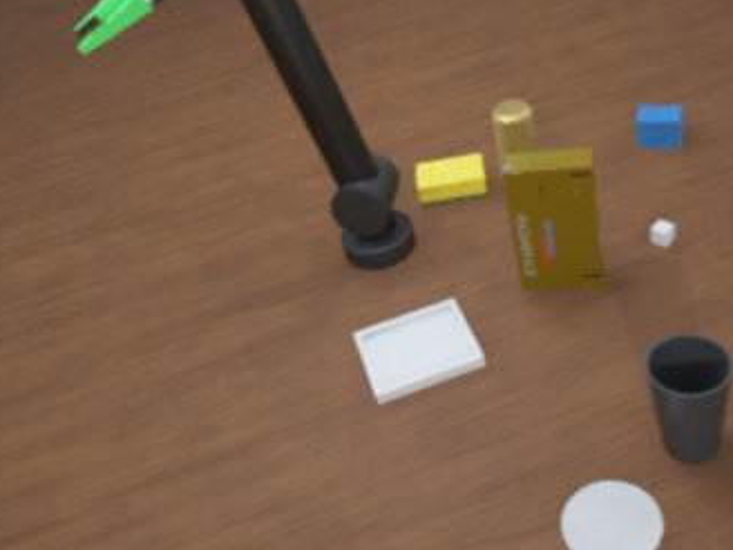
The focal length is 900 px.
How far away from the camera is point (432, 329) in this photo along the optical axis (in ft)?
3.509

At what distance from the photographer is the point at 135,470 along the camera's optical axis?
3.333 ft

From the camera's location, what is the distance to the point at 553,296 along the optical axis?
1068mm

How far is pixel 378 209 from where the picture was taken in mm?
1123

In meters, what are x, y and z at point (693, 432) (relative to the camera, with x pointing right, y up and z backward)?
(0.297, -0.143, -0.808)

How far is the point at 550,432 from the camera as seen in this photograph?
0.916 meters

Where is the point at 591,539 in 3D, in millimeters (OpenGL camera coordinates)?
(201, -236, -809)

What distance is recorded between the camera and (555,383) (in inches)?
37.94

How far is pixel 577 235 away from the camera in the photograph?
3.333 ft

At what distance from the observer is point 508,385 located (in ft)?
3.208

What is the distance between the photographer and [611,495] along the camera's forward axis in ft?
2.750
